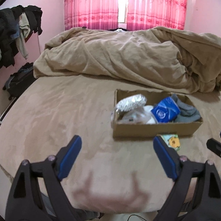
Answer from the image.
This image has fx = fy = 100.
> Tell me how far it is between the blue tissue pack at 165,111 and the small yellow-green picture card at 172,142. (Unit: centimeters) Just the number.
8.4
> How far does the camera sit from the blue tissue pack at 165,111? (Unit: centimeters) Just the number.
25.4
> What's the range from the camera to the shallow cardboard box at 154,130? (Unit: centimeters) Just the number.
22.5
> Would you say the white beaded bag at 131,102 sits under 20 centimetres away from the camera? (Y/N)
N
> Determine whether the rumpled tan duvet at 134,56 or the spot at pixel 47,105 is closer to the camera.
spot at pixel 47,105
